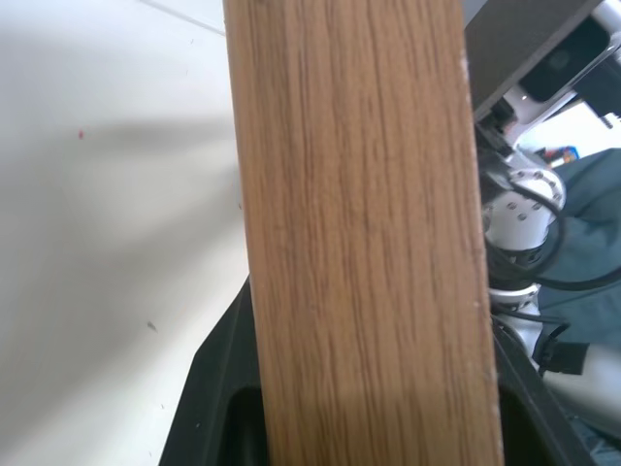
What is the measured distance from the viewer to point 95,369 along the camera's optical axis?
0.171 metres

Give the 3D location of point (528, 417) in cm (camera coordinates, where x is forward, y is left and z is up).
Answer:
(6.1, -3.5, -3.0)

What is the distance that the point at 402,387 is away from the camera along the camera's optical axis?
0.185ft

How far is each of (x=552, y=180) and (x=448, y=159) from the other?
24.8 centimetres

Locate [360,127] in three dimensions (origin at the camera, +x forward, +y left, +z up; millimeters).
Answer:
(57, -8, 16)

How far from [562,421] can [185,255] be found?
8.70 inches

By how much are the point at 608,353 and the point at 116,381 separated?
1.275 feet

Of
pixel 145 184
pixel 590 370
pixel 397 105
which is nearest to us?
pixel 397 105

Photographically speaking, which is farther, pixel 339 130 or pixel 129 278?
pixel 129 278

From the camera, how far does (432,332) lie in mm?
57

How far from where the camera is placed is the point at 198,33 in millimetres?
378

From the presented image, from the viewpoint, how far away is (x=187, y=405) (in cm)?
6.2

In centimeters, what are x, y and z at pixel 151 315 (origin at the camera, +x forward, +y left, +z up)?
(20.7, 8.6, -4.4)

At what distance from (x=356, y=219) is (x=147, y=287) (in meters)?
0.186

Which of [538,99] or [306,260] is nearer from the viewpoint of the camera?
[306,260]

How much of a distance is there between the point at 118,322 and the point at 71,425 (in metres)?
0.049

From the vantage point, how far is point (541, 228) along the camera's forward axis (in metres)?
0.285

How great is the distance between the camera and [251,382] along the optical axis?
0.065m

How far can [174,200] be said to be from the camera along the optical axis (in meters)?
0.256

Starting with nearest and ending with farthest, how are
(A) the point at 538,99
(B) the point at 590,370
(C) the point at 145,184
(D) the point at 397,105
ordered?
(D) the point at 397,105 < (A) the point at 538,99 < (C) the point at 145,184 < (B) the point at 590,370

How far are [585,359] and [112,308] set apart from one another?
0.378 metres

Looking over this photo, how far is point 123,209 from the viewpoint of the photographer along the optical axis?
0.723ft

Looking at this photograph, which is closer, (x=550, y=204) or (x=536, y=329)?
(x=550, y=204)
